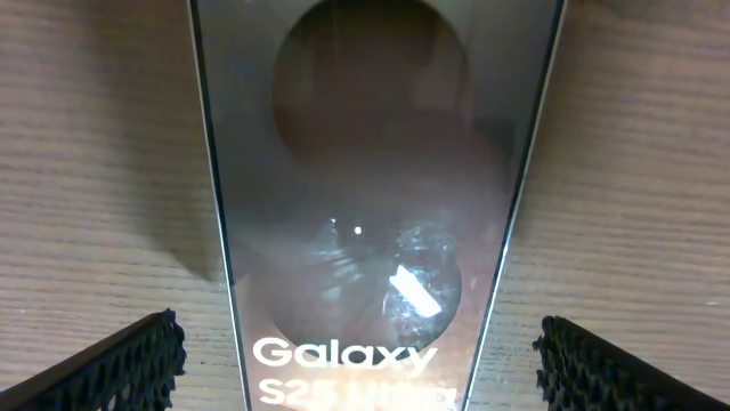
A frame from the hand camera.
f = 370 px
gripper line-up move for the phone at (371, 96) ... Right by 2 mm, up by 57 mm.
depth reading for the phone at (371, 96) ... 86 mm.
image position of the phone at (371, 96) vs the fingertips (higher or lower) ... Higher.
